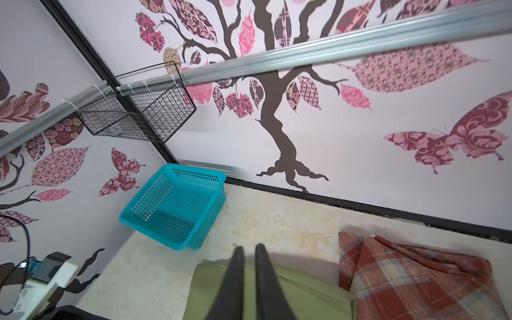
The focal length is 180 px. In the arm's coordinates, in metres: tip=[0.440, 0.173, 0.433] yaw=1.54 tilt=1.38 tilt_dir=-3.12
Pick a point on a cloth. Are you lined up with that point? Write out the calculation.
Cloth: pixel (317, 299)
Where the gripper would land if lowered vertically: below the image
Error right in the image ≈ 0.041 m
Error up in the image ≈ 0.075 m
Image right, in the arm's axes = (cos(yaw), sin(yaw)) = (cos(1.54), sin(1.54)) = (0.031, 1.000)
Image up, in the arm's axes = (-sin(yaw), cos(yaw)) = (-1.000, 0.031)
Move = error right · image right + error up · image up = 0.041 · (0.031, 1.000) + 0.075 · (-1.000, 0.031) = (-0.074, 0.043) m
Goal = tip + move = (0.440, 0.173) + (-0.074, 0.043) = (0.366, 0.216) m
Length of the move = √((-0.074)² + 0.043²) = 0.086 m
Lined up (within 0.02 m)? 0.086 ≥ 0.02, so no
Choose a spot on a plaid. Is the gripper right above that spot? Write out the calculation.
Plaid: pixel (404, 281)
Where the gripper would land if lowered vertically: below the image
Error right in the image ≈ 0.213 m
Error up in the image ≈ 0.086 m
Image right, in the arm's axes = (cos(yaw), sin(yaw)) = (cos(1.54), sin(1.54)) = (0.031, 1.000)
Image up, in the arm's axes = (-sin(yaw), cos(yaw)) = (-1.000, 0.031)
Move = error right · image right + error up · image up = 0.213 · (0.031, 1.000) + 0.086 · (-1.000, 0.031) = (-0.079, 0.216) m
Goal = tip + move = (0.440, 0.173) + (-0.079, 0.216) = (0.361, 0.389) m
Length of the move = √((-0.079)² + 0.216²) = 0.230 m
Lined up (within 0.02 m)? 0.230 ≥ 0.02, so no
